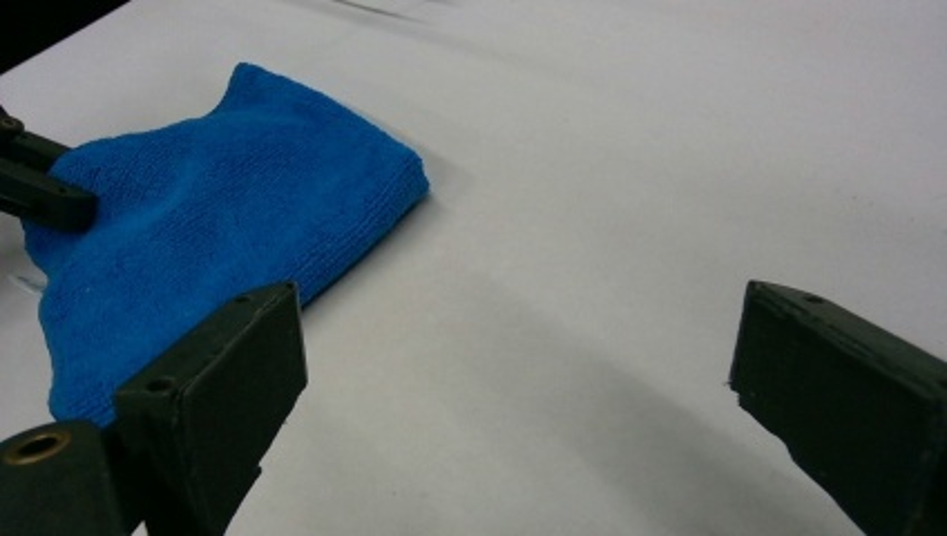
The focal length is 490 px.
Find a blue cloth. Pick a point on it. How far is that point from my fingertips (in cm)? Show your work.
Where the fingertips would meet: pixel (510, 296), depth: about 11.2 cm
Blue cloth: pixel (251, 195), depth: about 21.0 cm
Ahead = object depth - fingertip depth = 21.0 - 11.2 = 9.8 cm
Right of the fingertips: about -10.5 cm
Down from the fingertips: about -3.8 cm
Total distance = sqrt(ahead^2 + right^2 + down^2) = sqrt(9.8^2 + (-10.5)^2 + (-3.8)^2) = 14.9 cm
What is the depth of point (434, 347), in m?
0.163
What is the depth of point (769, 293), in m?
0.083
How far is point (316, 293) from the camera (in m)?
0.186
